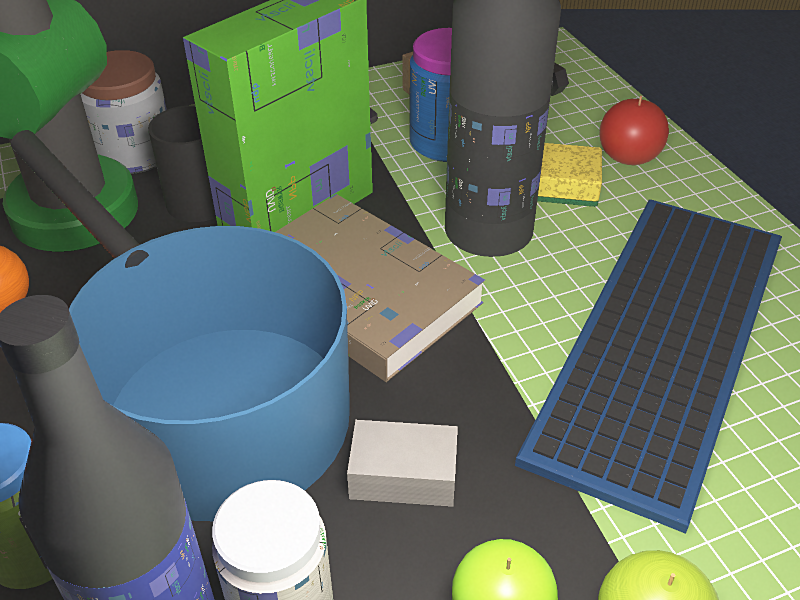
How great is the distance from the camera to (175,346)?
771 millimetres

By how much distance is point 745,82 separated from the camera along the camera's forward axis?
113.84 inches

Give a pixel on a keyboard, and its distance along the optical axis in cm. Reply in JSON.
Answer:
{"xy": [655, 365], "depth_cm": 73.5}

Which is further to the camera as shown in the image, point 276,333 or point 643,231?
point 643,231

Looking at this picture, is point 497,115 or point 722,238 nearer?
point 497,115

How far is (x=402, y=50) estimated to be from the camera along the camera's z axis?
4.394 ft

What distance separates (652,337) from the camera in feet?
2.488

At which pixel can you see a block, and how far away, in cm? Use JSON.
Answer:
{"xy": [403, 463], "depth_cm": 64.7}

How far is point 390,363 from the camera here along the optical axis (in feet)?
2.429

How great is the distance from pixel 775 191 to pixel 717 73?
2.104 feet

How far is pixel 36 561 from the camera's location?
59.2cm

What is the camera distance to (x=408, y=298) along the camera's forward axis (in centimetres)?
77.8

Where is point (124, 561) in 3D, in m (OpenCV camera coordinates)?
(-0.135, 0.128, 0.440)

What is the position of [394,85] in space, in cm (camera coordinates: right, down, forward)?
(-0.7, -26.1, 109.4)

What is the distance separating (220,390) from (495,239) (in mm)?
293

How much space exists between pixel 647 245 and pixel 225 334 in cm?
39.8

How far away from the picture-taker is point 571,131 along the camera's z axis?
3.343 feet

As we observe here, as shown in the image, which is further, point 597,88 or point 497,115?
point 597,88

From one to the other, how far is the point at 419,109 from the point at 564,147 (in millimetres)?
157
